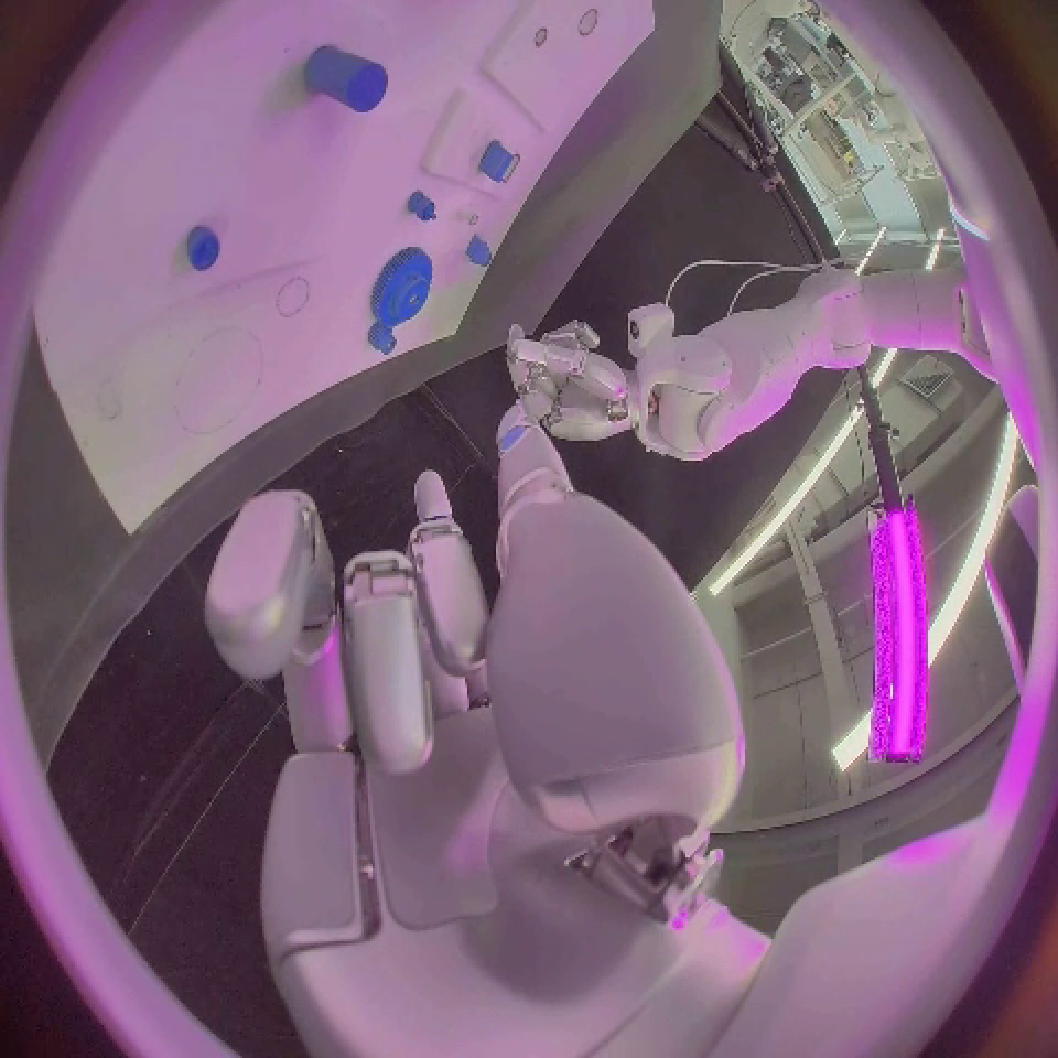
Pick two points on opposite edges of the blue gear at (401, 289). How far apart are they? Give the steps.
Physical size: about 6.1 cm
Edge pixels: (384, 325), (422, 249)
Apparent size = sqrt((422 - 384)^2 + (325 - 249)^2) = 85 px
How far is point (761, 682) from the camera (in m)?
2.04
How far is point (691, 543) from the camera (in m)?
1.10
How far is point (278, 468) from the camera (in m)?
0.23
